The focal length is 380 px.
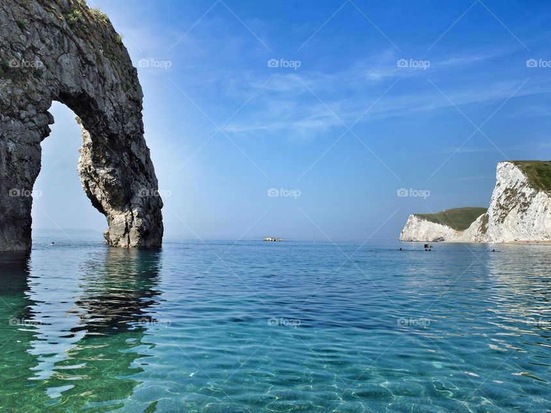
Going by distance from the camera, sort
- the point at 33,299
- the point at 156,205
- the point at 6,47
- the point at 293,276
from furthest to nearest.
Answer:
1. the point at 156,205
2. the point at 6,47
3. the point at 293,276
4. the point at 33,299

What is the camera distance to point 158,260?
43.3 m

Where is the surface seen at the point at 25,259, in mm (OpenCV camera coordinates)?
(-24781, 5259, 37334)

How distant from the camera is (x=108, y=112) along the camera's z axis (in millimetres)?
57891

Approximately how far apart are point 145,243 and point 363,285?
175 feet

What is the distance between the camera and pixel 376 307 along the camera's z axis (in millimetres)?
17847

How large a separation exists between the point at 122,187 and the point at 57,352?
60098mm

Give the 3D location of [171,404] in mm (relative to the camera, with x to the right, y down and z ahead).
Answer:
(-1997, 3781, 7225)

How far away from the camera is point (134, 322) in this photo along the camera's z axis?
13587 mm

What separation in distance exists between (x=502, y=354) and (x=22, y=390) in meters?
11.8

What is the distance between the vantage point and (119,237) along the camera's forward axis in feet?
226

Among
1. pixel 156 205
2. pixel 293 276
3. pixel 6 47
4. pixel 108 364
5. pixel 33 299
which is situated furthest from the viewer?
pixel 156 205

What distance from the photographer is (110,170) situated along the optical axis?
6377 cm

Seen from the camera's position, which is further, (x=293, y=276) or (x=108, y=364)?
(x=293, y=276)

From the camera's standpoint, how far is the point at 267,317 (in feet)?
49.6

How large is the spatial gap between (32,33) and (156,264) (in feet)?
103

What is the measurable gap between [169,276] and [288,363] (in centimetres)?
2097

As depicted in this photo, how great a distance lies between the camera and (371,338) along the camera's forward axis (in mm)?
12095

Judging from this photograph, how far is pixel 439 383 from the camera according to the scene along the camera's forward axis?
8452 mm

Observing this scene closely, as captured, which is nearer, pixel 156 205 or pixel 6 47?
pixel 6 47

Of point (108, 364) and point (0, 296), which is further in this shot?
point (0, 296)

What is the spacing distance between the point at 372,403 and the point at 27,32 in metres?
52.8

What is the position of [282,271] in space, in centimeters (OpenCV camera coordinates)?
(69, 618, 3588)
